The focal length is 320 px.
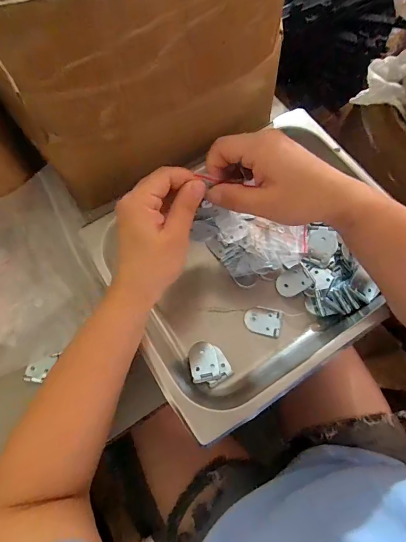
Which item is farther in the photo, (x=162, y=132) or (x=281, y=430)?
(x=281, y=430)

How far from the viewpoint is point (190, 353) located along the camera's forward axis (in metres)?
0.371

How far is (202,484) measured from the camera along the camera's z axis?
469 millimetres

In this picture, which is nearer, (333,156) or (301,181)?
(301,181)

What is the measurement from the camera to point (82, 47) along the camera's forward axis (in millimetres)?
252

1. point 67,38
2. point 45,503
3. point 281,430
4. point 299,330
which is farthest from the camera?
point 281,430

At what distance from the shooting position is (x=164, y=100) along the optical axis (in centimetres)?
35.6

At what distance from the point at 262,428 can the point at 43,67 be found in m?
0.575

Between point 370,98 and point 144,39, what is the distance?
0.352 metres

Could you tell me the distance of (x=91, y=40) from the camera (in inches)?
9.86

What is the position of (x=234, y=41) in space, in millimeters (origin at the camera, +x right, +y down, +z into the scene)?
(32, -231, 329)

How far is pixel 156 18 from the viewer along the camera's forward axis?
268 mm

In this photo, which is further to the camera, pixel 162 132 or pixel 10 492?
pixel 162 132

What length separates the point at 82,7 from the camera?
0.230 meters

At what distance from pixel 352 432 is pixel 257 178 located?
16.29 inches

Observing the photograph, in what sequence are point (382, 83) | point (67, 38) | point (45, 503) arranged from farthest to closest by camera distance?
point (382, 83), point (45, 503), point (67, 38)

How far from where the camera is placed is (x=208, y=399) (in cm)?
34.8

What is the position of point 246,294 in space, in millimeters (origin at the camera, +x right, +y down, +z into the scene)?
(58, 31, 428)

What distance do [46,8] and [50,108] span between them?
0.091m

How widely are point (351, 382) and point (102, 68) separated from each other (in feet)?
1.716

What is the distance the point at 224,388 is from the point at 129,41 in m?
0.338

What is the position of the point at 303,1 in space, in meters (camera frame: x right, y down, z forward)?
(0.159, -0.427, 0.521)

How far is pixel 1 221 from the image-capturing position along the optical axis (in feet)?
1.182
